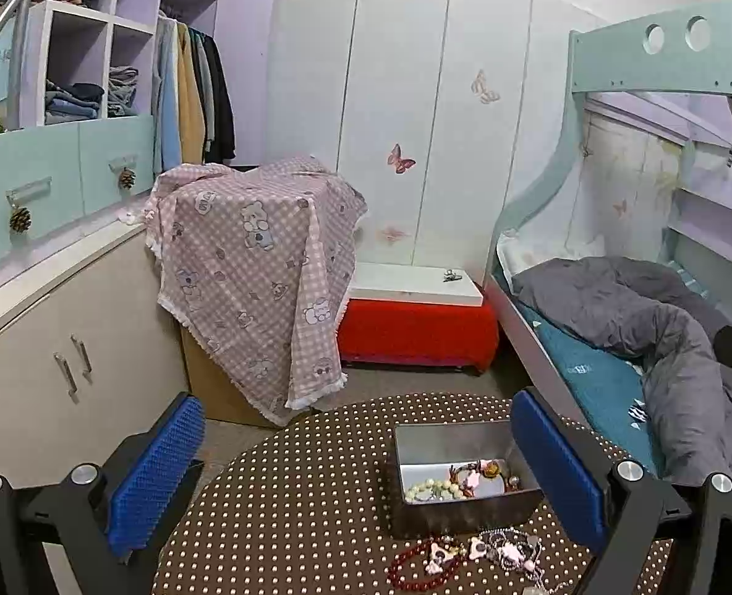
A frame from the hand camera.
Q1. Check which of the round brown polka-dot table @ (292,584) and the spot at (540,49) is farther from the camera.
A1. the spot at (540,49)

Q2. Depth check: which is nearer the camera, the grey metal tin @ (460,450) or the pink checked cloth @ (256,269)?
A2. the grey metal tin

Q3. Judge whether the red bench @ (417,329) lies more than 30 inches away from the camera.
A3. yes

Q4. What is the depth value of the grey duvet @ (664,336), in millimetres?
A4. 928 millimetres

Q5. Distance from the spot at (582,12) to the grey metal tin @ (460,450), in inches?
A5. 78.8 inches

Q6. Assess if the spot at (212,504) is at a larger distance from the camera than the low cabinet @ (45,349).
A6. no

